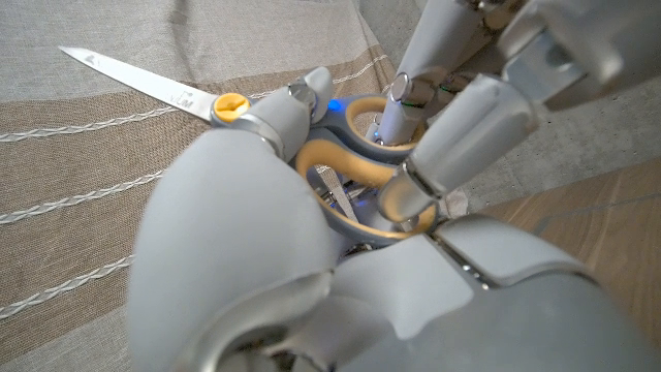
Prompt: What distance separates the spot at (483, 187) from the spot at (165, 122)? Give it in centimeters. Answer in a sentence.
Response: The 3D distance between the spot at (483, 187) and the spot at (165, 122) comes to 87.7 cm.

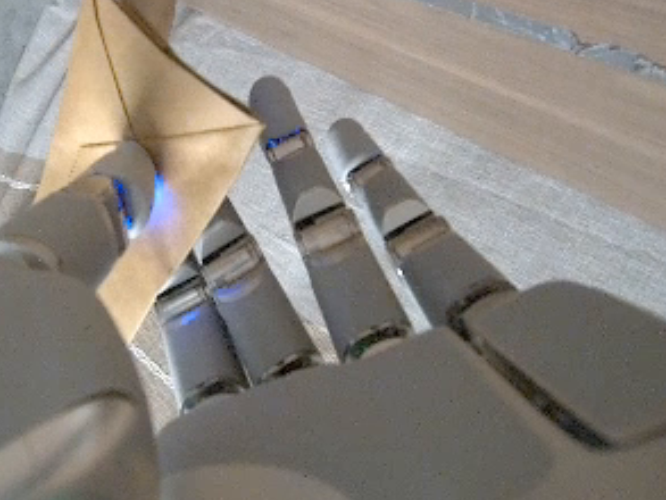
Prompt: What distance separates the spot at (621, 385) from the folded bag at (139, 112)? Give it in centimeters. Answer in a sentence.
Response: The 3D distance between the spot at (621, 385) and the folded bag at (139, 112) comes to 10.4 cm.

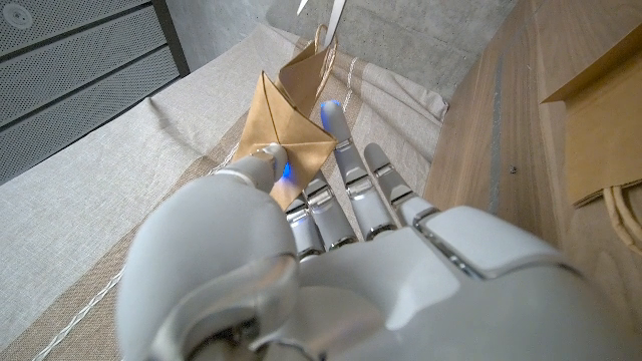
Prompt: What distance separates the bag at (286, 126) from the spot at (403, 73)? Give it in centimeters. Answer in a sentence.
Response: The 3D distance between the bag at (286, 126) and the spot at (403, 73) comes to 96.7 cm.

